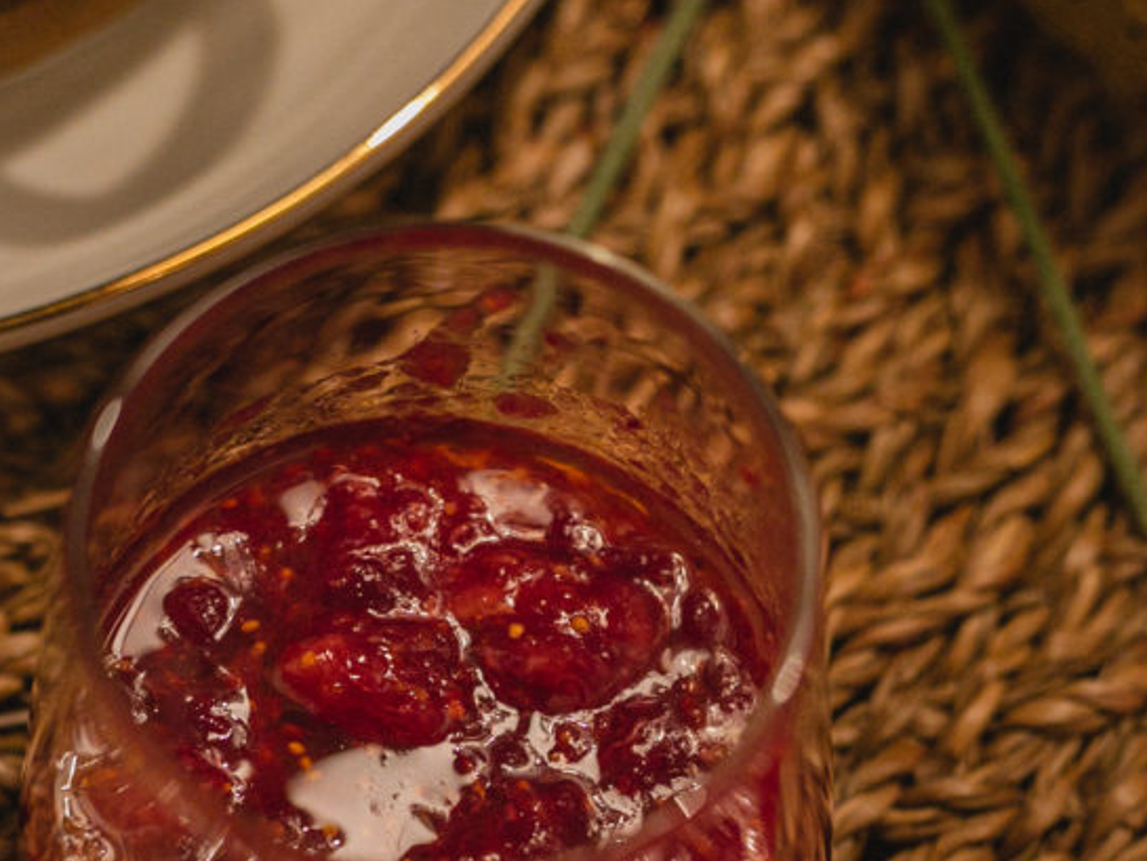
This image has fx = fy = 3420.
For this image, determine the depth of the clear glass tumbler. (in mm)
343 millimeters
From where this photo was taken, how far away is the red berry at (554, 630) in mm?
347 millimeters
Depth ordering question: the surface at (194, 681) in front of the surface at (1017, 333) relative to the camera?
yes
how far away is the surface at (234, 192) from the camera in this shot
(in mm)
370 millimeters
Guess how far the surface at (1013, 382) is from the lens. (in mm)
412 millimeters
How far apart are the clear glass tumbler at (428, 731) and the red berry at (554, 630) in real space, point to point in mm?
17 millimeters
